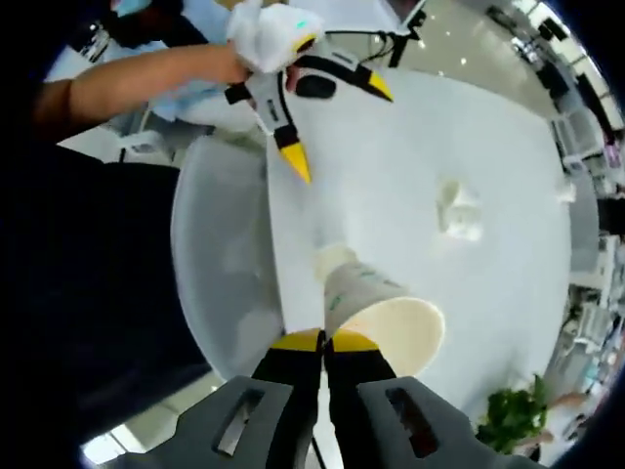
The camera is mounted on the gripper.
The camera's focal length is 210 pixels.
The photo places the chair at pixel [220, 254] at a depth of 31.8 centimeters.
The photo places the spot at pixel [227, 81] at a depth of 15.8 centimeters.
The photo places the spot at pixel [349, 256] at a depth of 30.1 centimeters.
